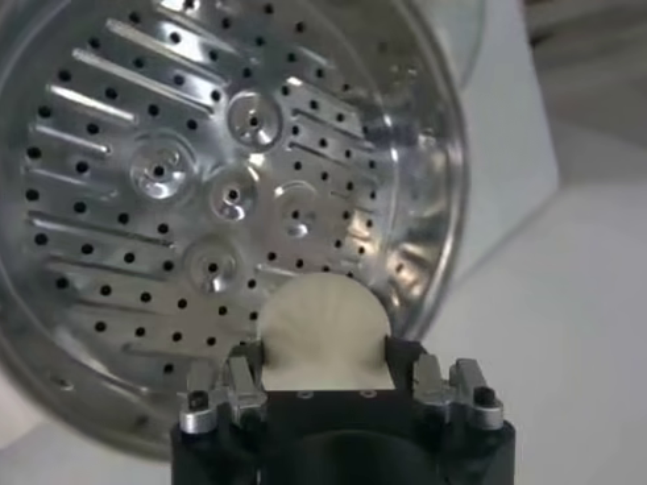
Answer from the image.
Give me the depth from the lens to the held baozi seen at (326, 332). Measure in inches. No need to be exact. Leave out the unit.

9

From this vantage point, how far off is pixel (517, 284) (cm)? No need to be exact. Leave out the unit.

59

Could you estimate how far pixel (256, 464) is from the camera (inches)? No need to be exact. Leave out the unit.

5

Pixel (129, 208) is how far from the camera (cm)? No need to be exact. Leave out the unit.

27

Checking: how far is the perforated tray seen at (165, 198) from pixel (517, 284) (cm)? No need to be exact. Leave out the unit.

49

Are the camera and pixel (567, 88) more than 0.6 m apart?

Yes

